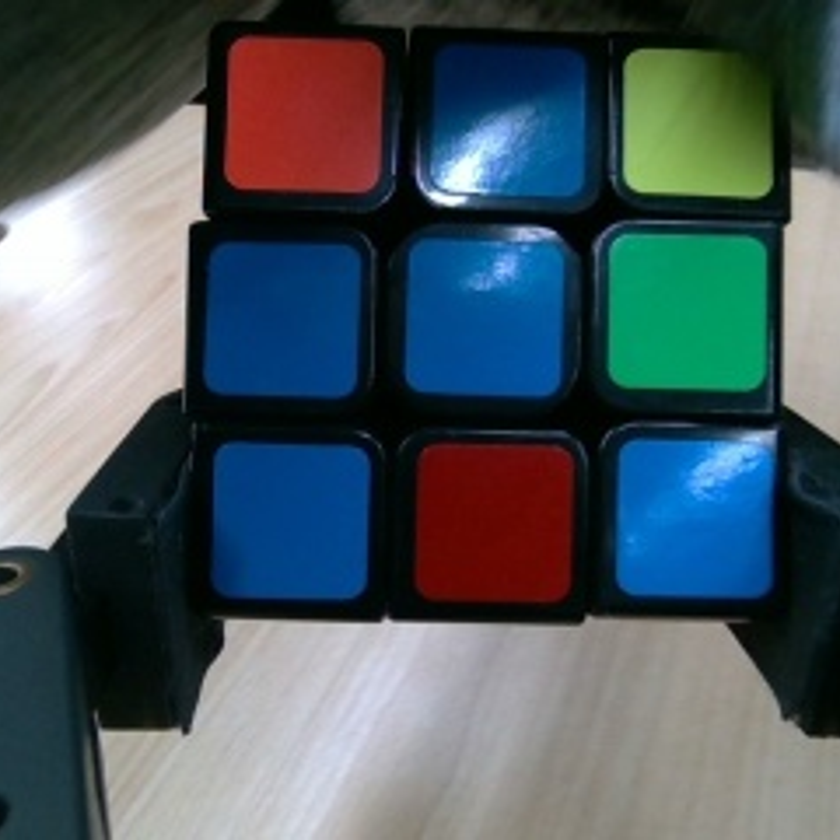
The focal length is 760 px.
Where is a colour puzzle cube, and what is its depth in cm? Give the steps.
Pixel: (481, 327)
Edge pixels: (191, 320), (779, 331)
Size in pixels = sqrt((779 - 191)^2 + (331 - 320)^2) = 588 px
Physical size: about 6.2 cm
Depth = focal length * physical size / size in pixels = 760 * 6.2 / 588 = 8.0 cm
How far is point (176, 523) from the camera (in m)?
0.076
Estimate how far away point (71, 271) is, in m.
0.412
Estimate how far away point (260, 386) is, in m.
0.080
